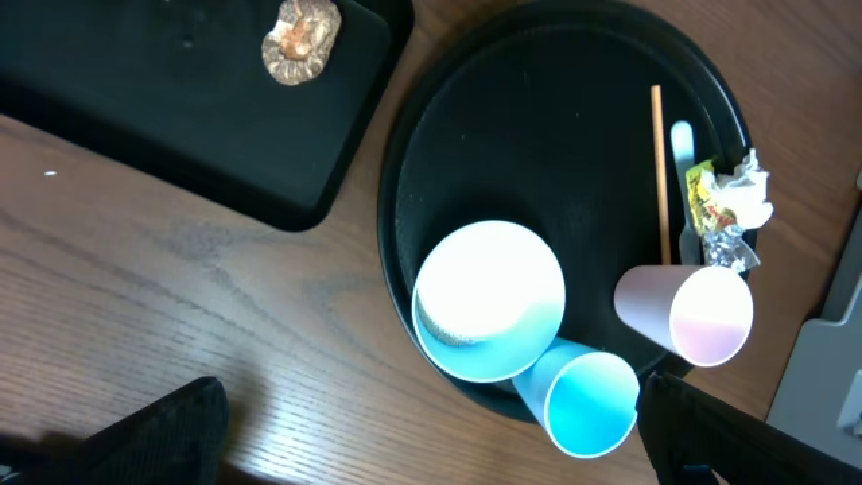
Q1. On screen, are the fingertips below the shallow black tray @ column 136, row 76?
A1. Yes.

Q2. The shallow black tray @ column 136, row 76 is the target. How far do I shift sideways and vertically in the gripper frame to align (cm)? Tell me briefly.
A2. Move the gripper 20.2 cm left and 4.5 cm up.

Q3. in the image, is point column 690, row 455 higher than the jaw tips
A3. No.

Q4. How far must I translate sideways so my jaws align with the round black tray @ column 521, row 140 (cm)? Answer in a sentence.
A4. The left-right offset of the round black tray @ column 521, row 140 with respect to the end effector is 7.3 cm right.

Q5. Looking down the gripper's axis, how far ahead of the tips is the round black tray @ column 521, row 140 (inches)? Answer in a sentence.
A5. Along the gripper's pointing direction, the round black tray @ column 521, row 140 lies ahead of the fingertips by 11.6 in.

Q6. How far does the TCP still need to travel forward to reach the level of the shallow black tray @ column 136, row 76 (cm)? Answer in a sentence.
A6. Counting only the direction the gripper points, the shallow black tray @ column 136, row 76 is ahead of the jaw tips by 24.2 cm.

